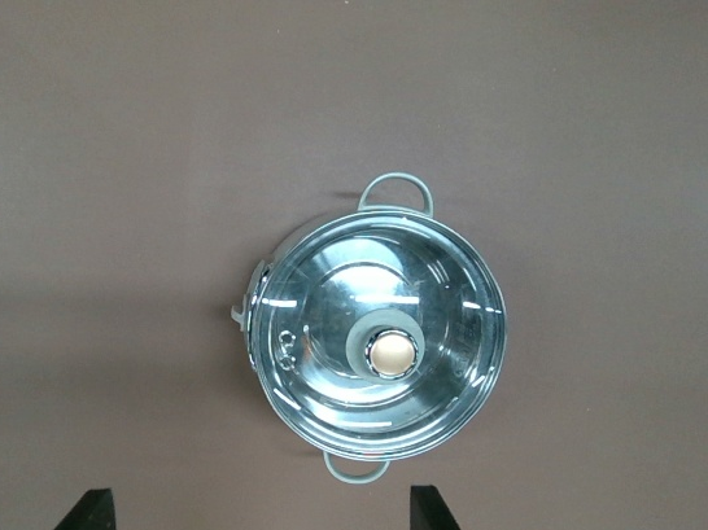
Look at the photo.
1. How much more must the gripper move forward for its fingers to be level with the pot at (372,318) (centimeters)?
27.5cm
2. Homework: in the wrist camera image, how far above or below the gripper axis is the pot at (372,318) (centimeters)?
up by 2.4cm
3. So is the pot at (372,318) left of the fingers, or right of them?
right
